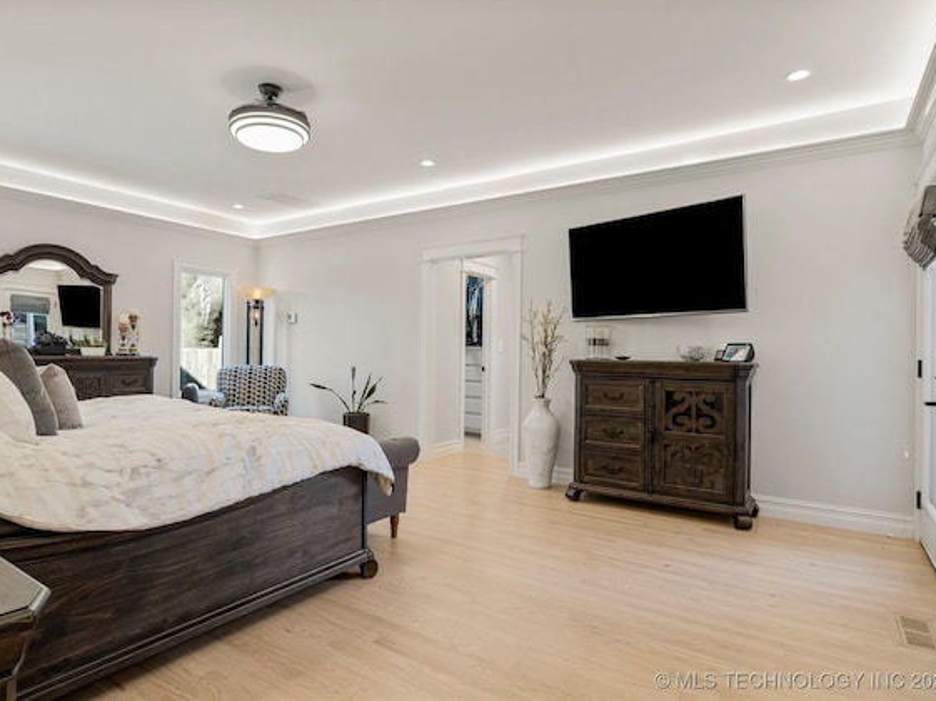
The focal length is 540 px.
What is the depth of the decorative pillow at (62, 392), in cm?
253.9
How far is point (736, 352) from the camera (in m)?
3.843
